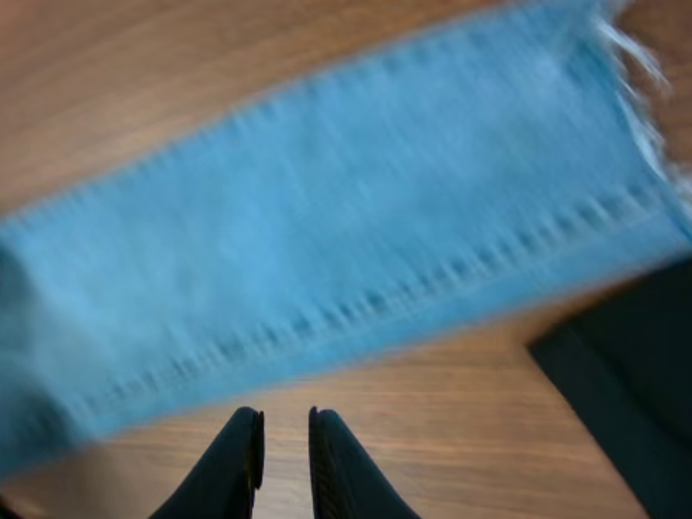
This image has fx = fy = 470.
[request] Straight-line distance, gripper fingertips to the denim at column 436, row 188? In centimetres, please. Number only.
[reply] 17.6
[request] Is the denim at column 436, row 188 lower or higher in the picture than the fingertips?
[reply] higher
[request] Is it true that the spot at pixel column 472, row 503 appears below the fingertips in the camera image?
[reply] yes
